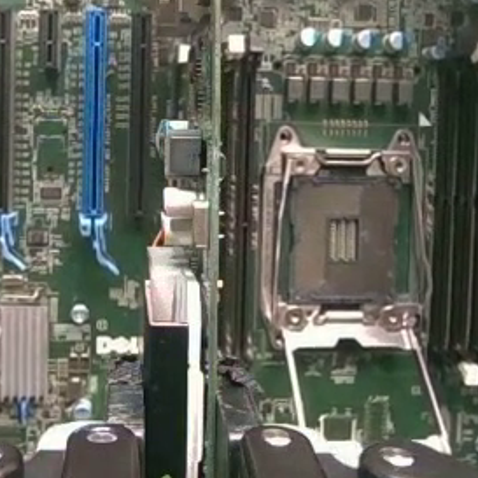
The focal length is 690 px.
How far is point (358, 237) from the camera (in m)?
0.32
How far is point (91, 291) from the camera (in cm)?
31.5
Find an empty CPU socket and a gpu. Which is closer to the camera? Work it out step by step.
Empty CPU socket: at (344, 239), depth ~ 32.0 cm
Gpu: at (174, 442), depth ~ 12.2 cm
Depths: 12.2 < 32.0
Closer: gpu
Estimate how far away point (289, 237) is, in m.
0.32
